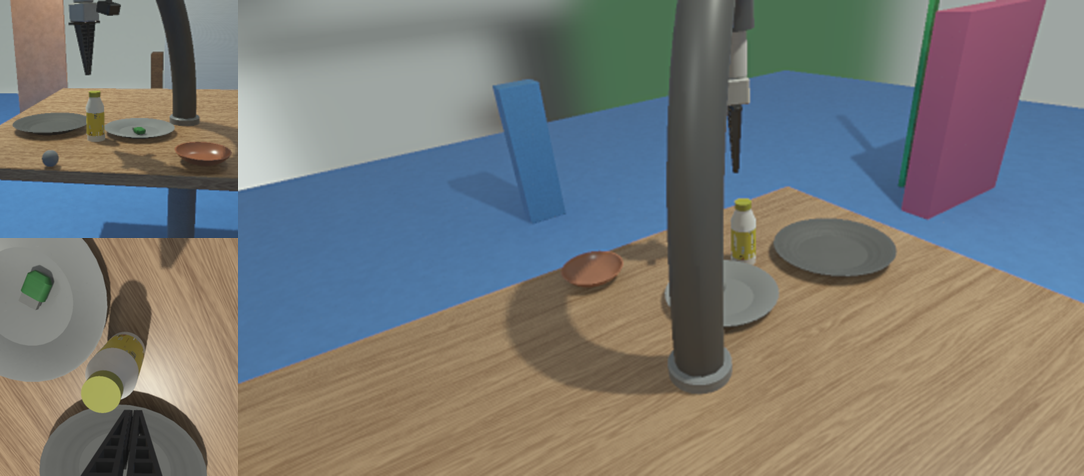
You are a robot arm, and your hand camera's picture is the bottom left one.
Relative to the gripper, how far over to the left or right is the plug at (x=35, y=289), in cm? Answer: I'd say 11.4 cm to the left.
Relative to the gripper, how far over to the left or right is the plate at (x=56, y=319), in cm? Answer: I'd say 10.0 cm to the left.
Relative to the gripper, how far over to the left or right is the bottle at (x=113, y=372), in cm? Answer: I'd say 2.0 cm to the left.
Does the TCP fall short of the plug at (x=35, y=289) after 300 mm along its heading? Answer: No.
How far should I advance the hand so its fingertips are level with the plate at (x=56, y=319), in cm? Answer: The plate at (x=56, y=319) is 17.2 cm ahead.
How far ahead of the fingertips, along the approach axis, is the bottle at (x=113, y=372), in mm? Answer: About 62 mm, forward only.
